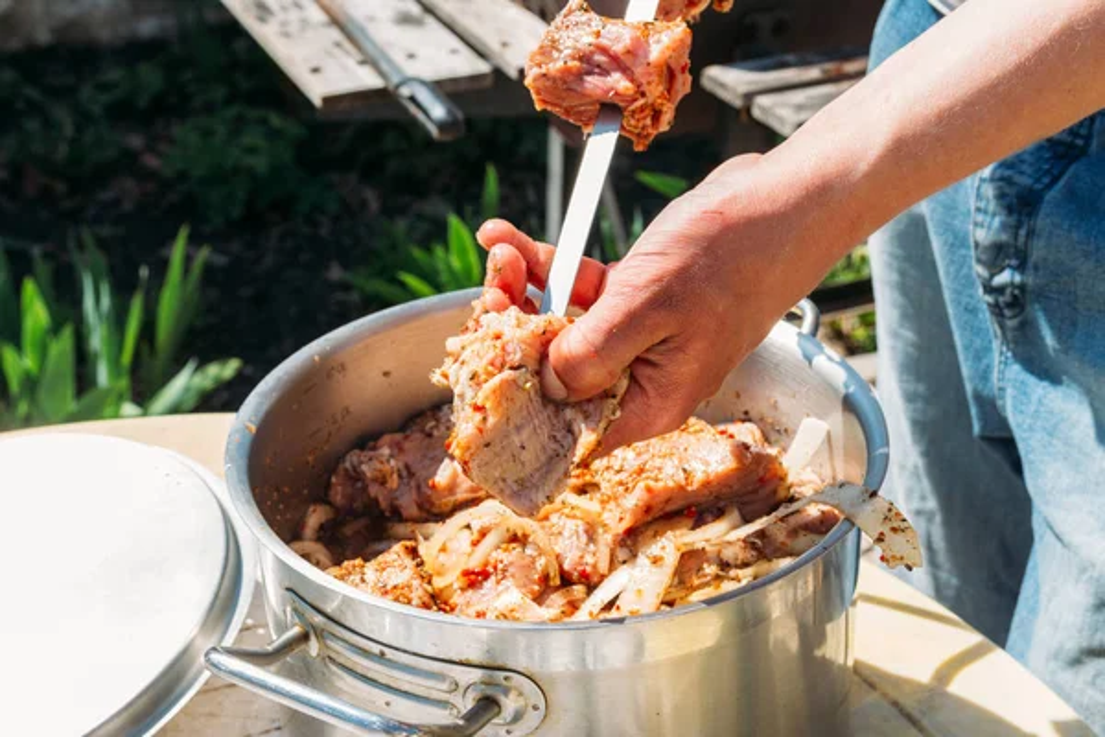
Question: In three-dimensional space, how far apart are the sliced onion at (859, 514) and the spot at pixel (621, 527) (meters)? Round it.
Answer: roughly 0.11 meters

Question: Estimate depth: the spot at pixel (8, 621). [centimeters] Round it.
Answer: roughly 79 centimeters

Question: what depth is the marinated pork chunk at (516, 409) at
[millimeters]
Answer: roughly 734 millimeters

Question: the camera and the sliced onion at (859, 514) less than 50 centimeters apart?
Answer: nope

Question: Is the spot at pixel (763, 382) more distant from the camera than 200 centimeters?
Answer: nope

